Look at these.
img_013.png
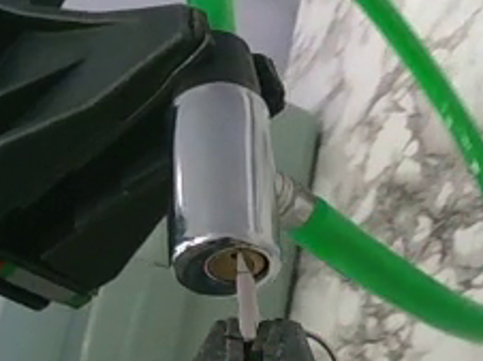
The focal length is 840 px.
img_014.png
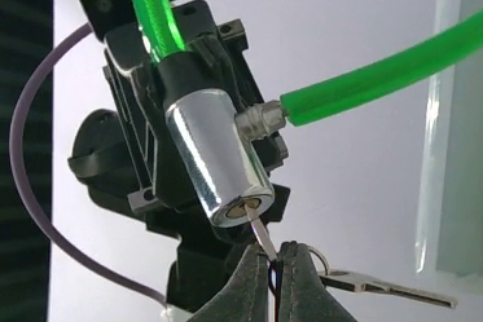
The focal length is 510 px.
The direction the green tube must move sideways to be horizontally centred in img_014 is left.
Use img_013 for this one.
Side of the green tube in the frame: right.
